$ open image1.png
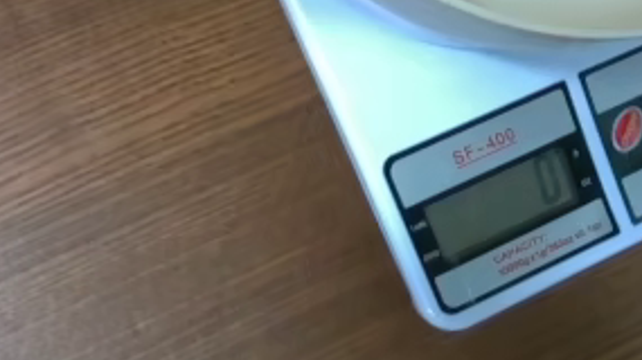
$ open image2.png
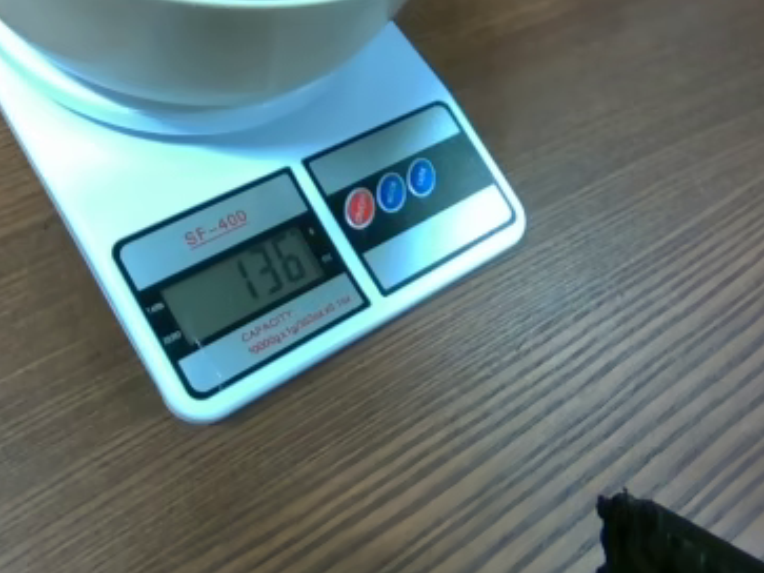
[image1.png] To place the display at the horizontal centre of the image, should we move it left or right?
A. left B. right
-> A.
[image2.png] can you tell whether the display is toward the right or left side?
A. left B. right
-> A.
